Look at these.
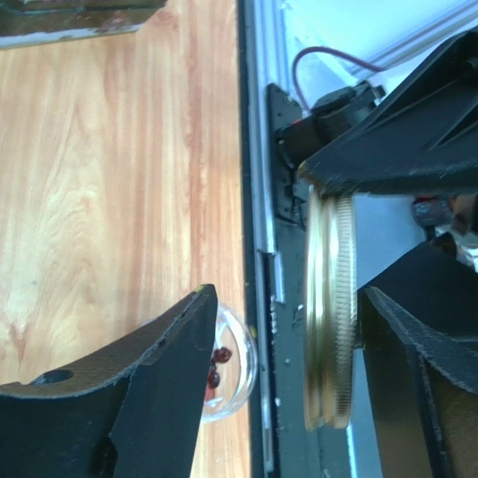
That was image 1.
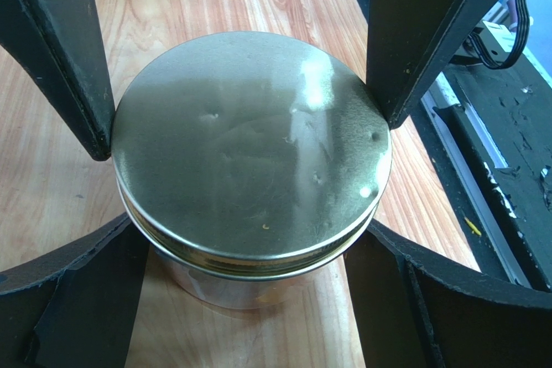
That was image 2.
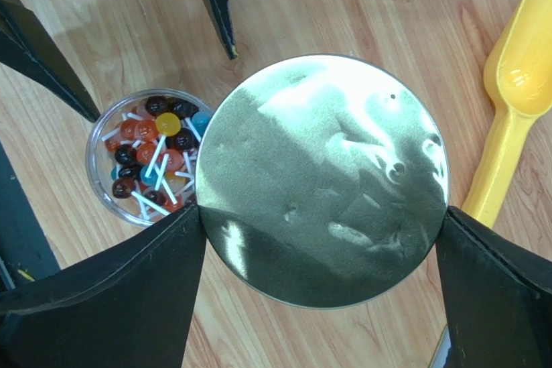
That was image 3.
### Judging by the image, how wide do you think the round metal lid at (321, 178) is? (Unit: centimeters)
Around 7.8cm across.

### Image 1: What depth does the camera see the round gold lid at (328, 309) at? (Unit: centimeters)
I'd estimate 11.0cm.

